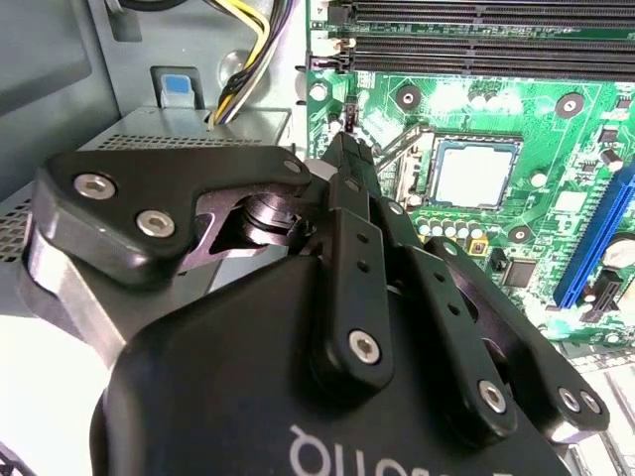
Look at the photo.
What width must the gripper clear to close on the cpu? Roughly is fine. About 4 cm.
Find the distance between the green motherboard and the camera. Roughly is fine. About 19 cm.
